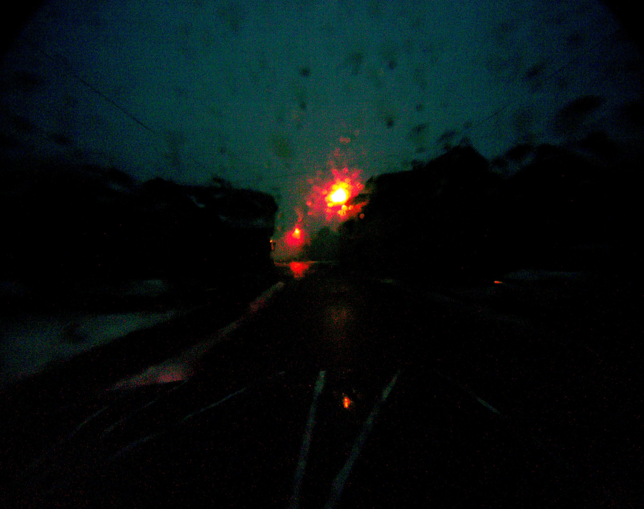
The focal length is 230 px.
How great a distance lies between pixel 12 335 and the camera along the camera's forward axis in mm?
4306

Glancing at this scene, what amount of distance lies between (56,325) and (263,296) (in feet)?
17.9

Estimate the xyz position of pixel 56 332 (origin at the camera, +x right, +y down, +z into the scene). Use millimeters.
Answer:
(-5433, 1530, 4596)

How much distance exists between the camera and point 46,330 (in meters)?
4.62

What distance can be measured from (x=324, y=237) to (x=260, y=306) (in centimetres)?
6469

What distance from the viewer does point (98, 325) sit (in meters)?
4.98

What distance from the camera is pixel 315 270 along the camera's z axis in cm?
2689

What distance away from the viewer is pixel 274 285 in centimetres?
1296

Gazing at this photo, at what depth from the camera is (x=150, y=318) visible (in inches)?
222

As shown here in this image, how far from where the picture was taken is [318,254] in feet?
234

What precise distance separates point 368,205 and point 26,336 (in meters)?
27.0

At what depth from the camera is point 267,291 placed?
10.5m

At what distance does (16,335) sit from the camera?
435 centimetres

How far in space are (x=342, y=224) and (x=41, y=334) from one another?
2944 cm

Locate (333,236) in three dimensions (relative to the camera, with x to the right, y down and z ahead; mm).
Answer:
(3343, -6724, 72832)

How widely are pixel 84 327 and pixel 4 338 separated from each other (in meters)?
0.99

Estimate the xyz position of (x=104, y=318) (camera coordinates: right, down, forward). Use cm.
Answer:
(-521, 147, 538)
